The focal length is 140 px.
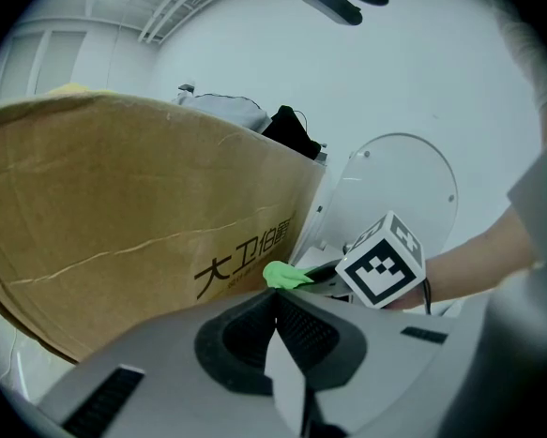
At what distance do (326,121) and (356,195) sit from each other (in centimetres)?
41.5

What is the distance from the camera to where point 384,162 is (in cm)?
30.7

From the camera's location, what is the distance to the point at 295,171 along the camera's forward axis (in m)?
0.322

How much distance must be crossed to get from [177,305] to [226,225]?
148 mm

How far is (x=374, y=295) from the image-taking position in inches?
4.49

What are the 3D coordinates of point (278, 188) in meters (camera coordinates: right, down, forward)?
(0.010, -0.065, 0.292)

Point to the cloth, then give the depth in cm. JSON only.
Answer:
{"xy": [285, 275], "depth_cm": 22.5}

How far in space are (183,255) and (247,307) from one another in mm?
127

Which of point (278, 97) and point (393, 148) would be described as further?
point (278, 97)

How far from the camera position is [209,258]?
0.664ft

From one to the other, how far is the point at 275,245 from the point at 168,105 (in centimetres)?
41.5

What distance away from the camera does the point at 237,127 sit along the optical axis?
13.0 cm

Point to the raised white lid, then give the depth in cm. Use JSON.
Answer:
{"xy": [400, 180], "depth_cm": 29.4}

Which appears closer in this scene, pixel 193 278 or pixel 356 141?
pixel 193 278

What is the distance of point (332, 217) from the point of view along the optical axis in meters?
0.397

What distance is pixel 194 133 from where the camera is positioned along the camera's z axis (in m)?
0.098

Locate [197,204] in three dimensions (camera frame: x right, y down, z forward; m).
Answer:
(-0.083, -0.015, 0.144)

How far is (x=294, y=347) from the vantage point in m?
0.075

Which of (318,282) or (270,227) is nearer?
(318,282)
